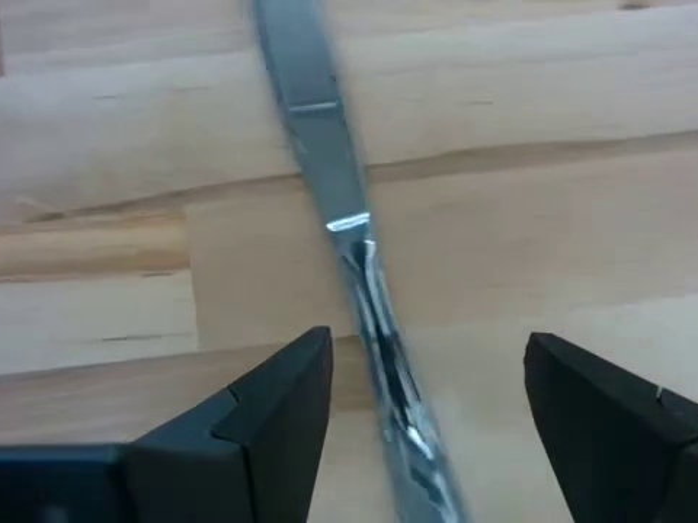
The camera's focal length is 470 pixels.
Gripper-to-table knife seen at <339, 204> alignment offset, please.
[1] left 2.4 cm, down 2.5 cm [2] right 2.4 cm, down 2.5 cm [3] left 2.4 cm, up 2.5 cm [4] right 2.4 cm, up 2.5 cm
3

I'd like the distance from the camera to the table knife seen at <339, 204>.
[1] 26.6 cm [2] 7.3 cm [3] 13.9 cm
3

